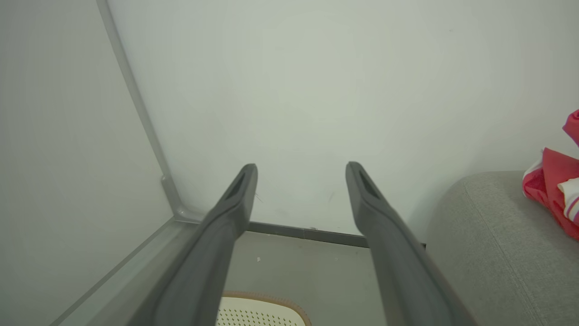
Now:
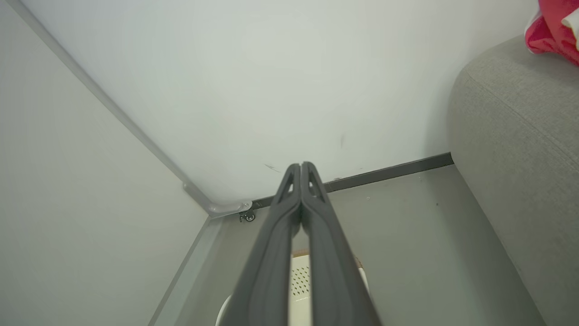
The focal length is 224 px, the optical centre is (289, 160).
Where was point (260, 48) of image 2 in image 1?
[292, 89]
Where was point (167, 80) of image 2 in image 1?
[193, 78]
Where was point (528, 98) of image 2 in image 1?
[512, 235]
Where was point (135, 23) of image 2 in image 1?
[188, 18]
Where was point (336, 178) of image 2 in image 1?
[312, 228]
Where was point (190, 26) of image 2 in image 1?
[238, 43]
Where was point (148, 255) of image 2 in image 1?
[96, 236]
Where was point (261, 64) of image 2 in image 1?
[287, 101]
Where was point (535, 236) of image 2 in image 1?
out of view
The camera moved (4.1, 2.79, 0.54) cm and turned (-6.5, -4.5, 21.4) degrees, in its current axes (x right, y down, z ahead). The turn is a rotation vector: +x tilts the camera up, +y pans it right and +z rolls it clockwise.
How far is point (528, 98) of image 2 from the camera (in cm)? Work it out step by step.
In image 1: (512, 235)
Lens distortion: too large to triangulate
Estimated depth ≈ 27.2 cm
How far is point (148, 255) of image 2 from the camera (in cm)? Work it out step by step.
In image 1: (96, 236)
Lens distortion: too large to triangulate
Estimated depth ≈ 67.5 cm
